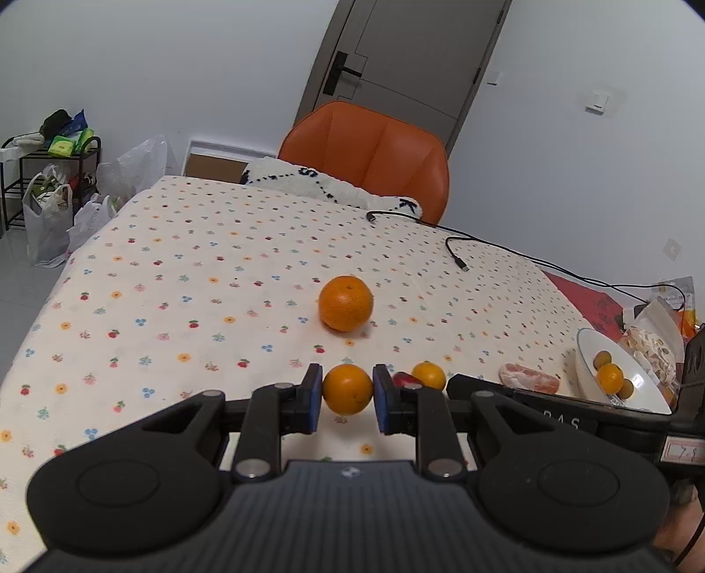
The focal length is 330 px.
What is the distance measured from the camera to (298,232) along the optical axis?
373mm

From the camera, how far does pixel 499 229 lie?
1349mm

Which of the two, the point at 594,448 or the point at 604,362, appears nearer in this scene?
the point at 594,448

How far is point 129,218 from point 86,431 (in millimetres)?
238

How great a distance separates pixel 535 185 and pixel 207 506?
4.772 ft

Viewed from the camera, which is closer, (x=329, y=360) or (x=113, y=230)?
(x=329, y=360)

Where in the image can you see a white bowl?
(644, 379)

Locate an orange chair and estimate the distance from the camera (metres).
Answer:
(369, 150), 0.889 metres

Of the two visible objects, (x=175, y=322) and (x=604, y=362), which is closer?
(x=175, y=322)

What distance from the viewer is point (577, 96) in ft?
2.990

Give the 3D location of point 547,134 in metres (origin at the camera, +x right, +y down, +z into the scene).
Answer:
(0.834, -0.679, 1.086)

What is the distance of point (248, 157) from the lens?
58.42 inches

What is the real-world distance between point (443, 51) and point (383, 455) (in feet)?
6.194

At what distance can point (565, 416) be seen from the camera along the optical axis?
0.121 metres

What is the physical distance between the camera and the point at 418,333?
286mm

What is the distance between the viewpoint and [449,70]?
1425mm

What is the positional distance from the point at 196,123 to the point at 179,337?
157.3 cm

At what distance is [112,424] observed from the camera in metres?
0.125

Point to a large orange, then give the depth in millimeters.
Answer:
(346,303), 235 millimeters

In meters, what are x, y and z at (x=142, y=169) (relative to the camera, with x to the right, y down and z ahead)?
(-0.917, -0.552, 1.157)
